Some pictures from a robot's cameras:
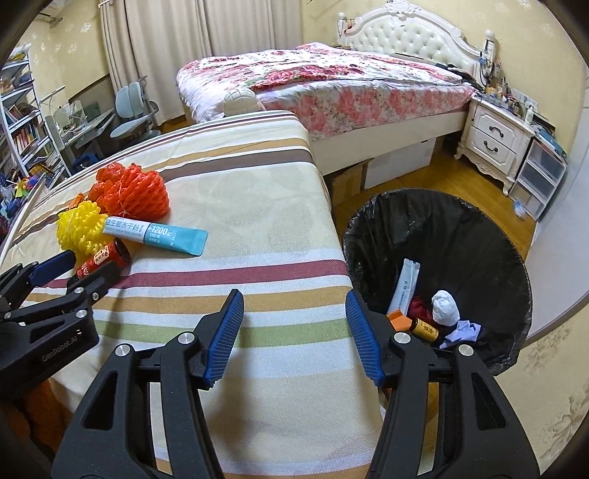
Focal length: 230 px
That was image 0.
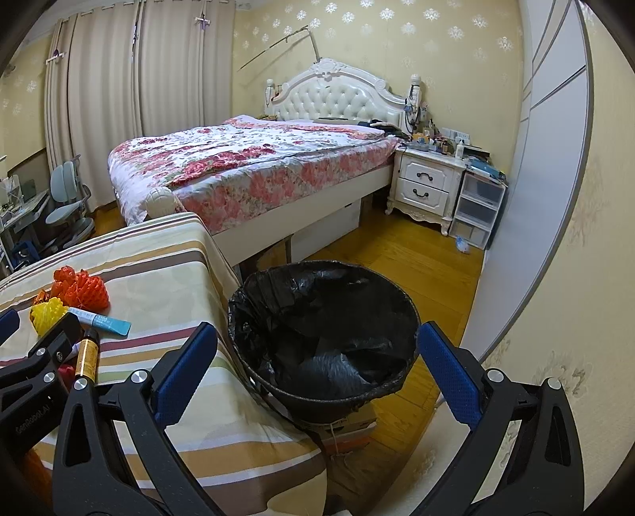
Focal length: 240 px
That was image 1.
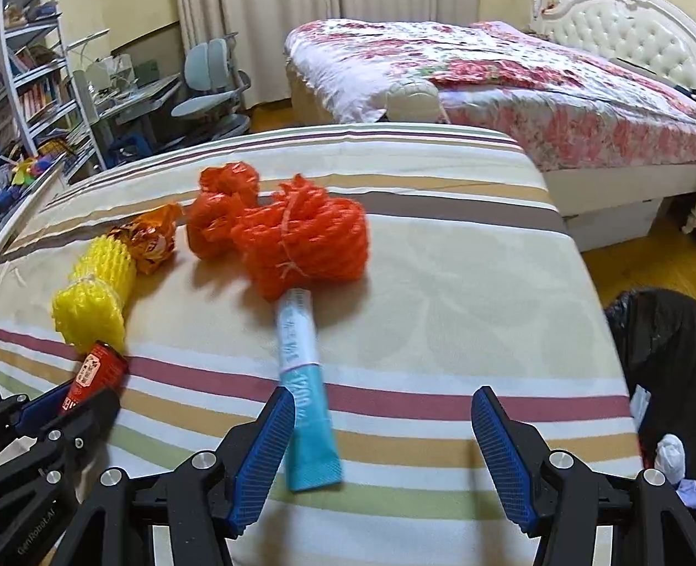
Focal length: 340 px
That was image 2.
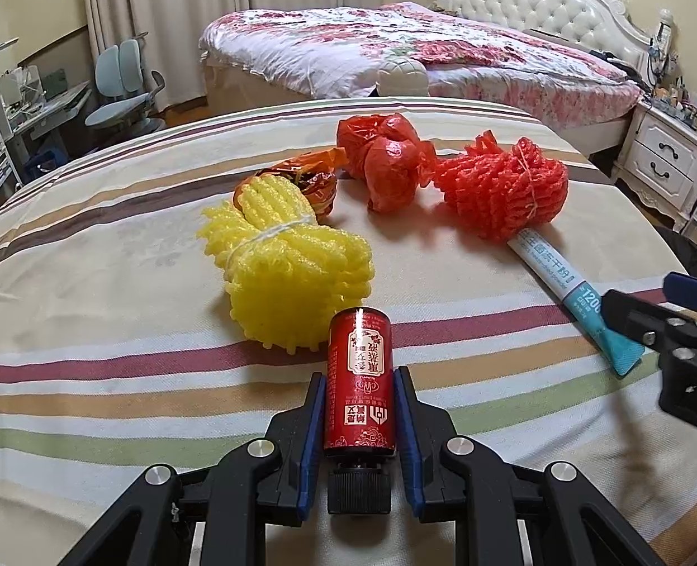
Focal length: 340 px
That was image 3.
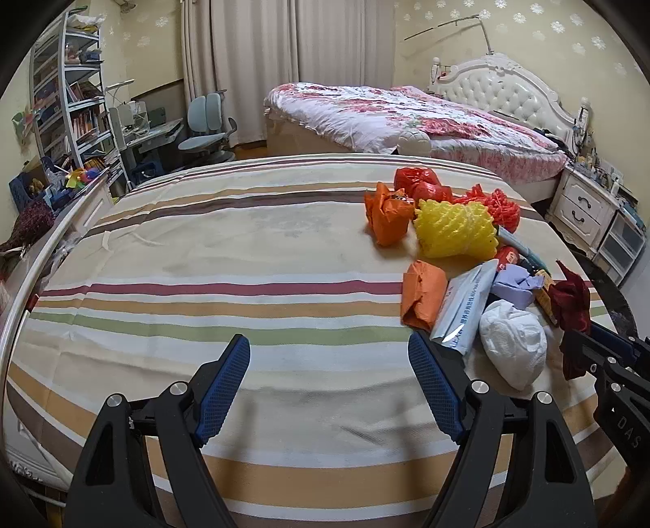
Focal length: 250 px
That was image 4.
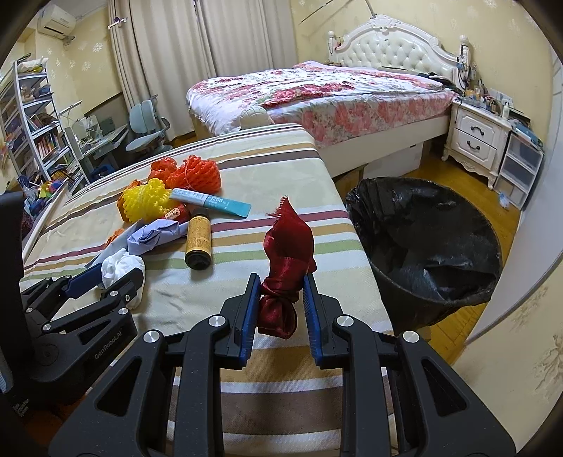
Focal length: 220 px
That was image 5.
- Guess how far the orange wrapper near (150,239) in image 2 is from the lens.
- roughly 7.7 inches
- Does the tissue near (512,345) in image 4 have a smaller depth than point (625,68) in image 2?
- yes
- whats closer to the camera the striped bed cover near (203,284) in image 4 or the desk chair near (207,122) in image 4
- the striped bed cover
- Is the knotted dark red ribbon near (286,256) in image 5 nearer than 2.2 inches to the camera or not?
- no
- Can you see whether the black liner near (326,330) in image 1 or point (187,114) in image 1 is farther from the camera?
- point (187,114) in image 1
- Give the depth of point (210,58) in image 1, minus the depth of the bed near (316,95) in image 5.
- 54.7 inches
